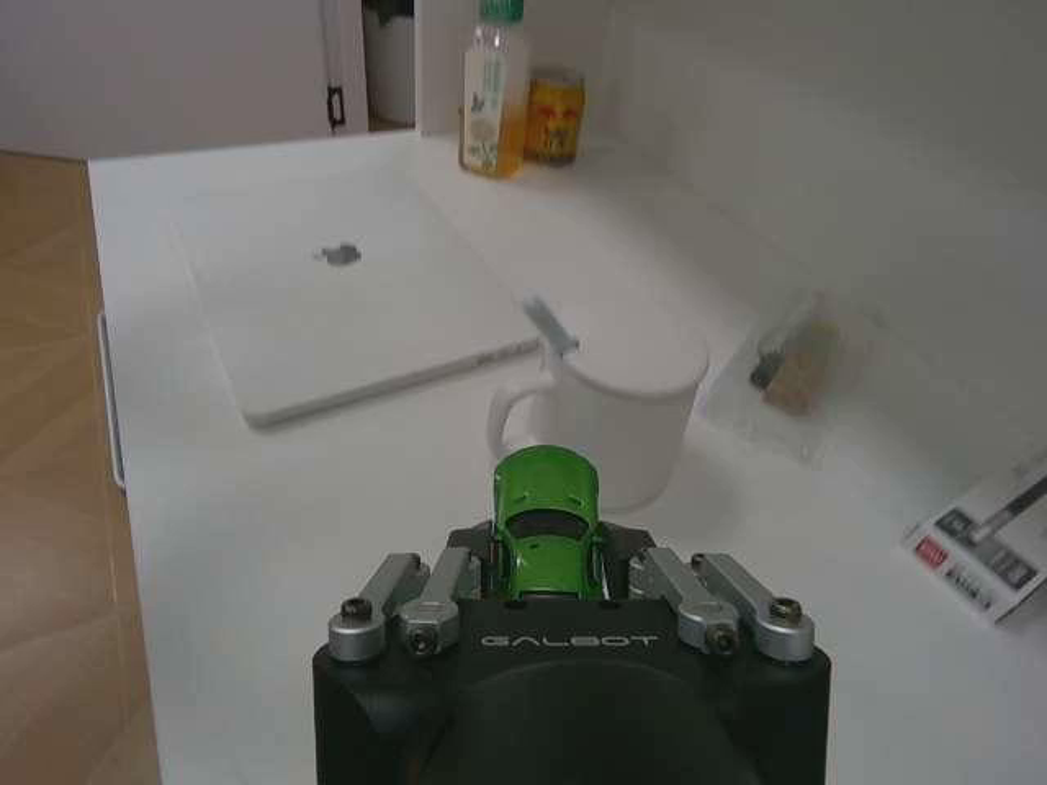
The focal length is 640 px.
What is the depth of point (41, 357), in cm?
150.5
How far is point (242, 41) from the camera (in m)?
2.03
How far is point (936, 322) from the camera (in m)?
0.51
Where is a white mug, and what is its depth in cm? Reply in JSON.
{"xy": [612, 401], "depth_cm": 32.3}
